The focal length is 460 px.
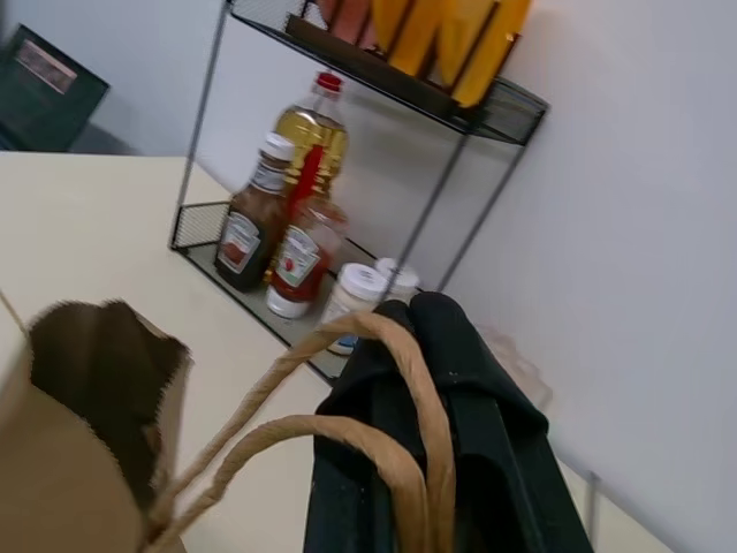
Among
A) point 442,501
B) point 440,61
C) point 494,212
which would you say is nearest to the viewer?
point 442,501

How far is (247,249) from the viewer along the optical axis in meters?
0.530

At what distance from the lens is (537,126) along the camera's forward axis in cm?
49.4

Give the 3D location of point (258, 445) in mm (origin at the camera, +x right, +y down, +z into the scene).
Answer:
(-19, 30, 82)

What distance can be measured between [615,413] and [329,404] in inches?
22.49

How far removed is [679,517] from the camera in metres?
0.522

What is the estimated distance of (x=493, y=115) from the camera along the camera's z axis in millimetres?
447

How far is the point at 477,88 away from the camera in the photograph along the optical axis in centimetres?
43.8

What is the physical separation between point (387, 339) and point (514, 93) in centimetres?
47.0

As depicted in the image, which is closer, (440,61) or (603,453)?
(440,61)

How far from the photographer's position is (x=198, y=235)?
0.613 m

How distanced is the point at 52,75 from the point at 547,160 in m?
1.022

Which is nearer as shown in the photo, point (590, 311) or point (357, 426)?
point (357, 426)

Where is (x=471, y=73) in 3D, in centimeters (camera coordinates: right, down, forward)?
(9.6, -18.2, 40.6)

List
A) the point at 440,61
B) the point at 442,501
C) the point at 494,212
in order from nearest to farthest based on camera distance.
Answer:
the point at 442,501, the point at 440,61, the point at 494,212

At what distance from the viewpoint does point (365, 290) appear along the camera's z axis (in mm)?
504

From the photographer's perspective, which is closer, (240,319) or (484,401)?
(484,401)

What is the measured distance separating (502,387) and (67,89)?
45.52 inches

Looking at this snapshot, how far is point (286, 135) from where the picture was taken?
0.514m

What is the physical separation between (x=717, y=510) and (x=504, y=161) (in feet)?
1.496

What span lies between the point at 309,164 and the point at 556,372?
387 mm

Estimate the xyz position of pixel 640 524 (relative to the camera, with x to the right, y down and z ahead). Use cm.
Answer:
(32.4, 29.1, 52.8)

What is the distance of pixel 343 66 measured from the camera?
0.430 meters
